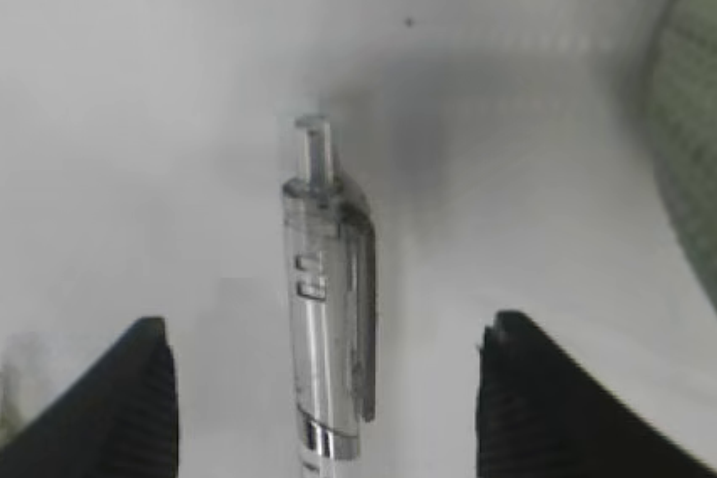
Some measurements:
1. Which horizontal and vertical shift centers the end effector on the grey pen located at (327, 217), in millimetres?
Roughly 1 mm right and 8 mm up.
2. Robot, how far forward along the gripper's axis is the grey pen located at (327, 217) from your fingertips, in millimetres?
Approx. 22 mm.
